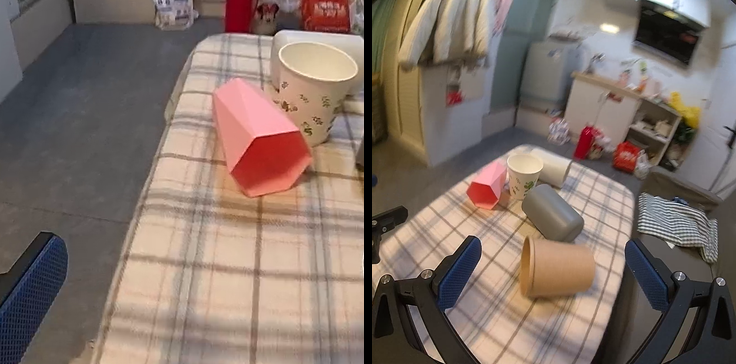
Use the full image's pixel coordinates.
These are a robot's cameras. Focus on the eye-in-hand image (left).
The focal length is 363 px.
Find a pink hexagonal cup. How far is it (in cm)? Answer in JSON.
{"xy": [260, 137], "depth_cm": 25.4}
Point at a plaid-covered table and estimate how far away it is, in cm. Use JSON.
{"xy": [228, 320], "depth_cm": 20.7}
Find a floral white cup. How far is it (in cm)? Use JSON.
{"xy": [313, 91], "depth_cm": 29.4}
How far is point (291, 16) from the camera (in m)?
1.75
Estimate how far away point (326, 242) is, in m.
0.26
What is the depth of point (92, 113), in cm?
122.0
